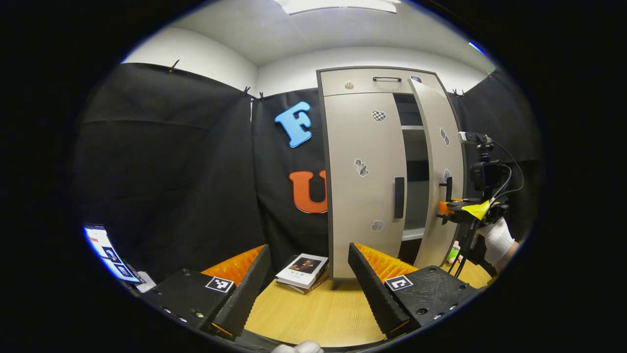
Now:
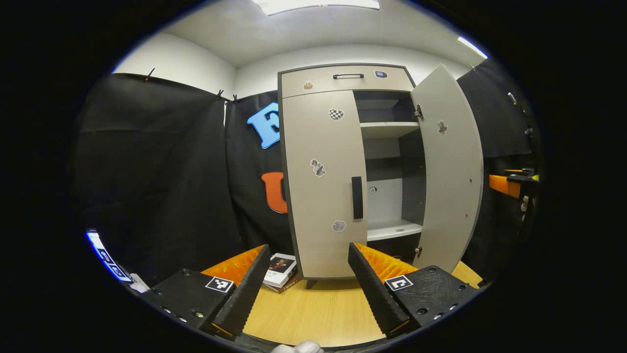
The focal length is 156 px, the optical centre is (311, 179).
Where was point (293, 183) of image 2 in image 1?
[335, 182]
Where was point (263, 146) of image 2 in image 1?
[292, 145]
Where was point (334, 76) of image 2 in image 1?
[374, 78]
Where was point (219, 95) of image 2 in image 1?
[246, 92]
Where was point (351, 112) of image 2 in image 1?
[392, 114]
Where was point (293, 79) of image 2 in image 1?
[333, 78]
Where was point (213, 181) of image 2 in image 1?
[239, 178]
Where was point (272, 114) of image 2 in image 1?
[301, 113]
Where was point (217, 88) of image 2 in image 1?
[243, 85]
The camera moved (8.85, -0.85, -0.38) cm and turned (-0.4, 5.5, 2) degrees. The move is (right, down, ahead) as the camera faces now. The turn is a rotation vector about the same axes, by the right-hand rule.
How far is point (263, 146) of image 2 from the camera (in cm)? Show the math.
Same point in image 1: (292, 145)
Lens distortion: too large to triangulate
Depth: about 96.0 cm
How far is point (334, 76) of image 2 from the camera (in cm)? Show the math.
Same point in image 1: (374, 78)
Lens distortion: too large to triangulate
Depth: about 44.0 cm
